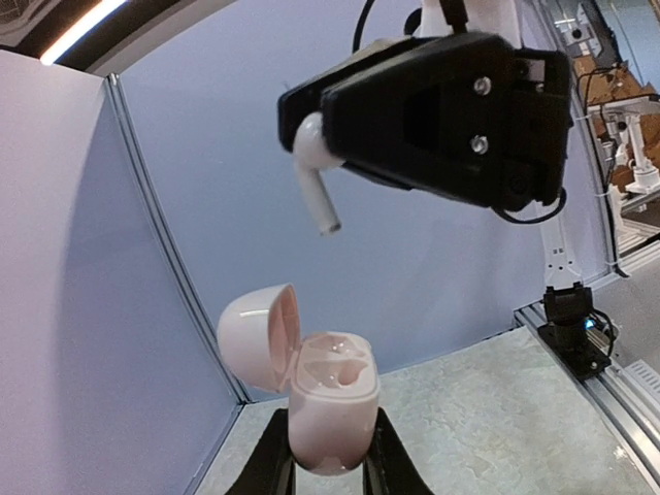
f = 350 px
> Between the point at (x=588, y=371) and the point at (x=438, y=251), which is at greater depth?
the point at (x=438, y=251)
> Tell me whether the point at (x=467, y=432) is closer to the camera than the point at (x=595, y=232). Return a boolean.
true
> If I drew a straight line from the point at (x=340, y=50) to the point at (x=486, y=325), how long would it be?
around 0.704 m
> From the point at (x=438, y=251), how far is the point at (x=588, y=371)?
around 0.402 m
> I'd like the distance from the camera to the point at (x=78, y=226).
around 0.563 m
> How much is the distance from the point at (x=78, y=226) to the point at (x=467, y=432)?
around 0.782 m
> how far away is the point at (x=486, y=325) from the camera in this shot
around 0.754 m
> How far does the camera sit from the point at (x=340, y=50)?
around 0.677 m
